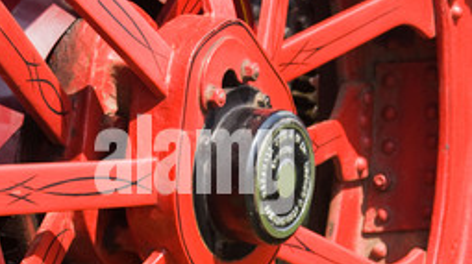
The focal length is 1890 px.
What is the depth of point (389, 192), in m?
3.92
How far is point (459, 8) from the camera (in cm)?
370.9
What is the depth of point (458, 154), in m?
3.77
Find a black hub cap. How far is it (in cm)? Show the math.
Pixel: (252, 178)
Opposite edges: (237, 257), (265, 109)
Size in pixels = sqrt((265 - 237)**2 + (257 - 109)**2) = 151 px
Actual size ~ 24.7 cm
Distance = focal length * actual size / size in pixels = 1890 * 24.7 / 151 = 309.2 cm
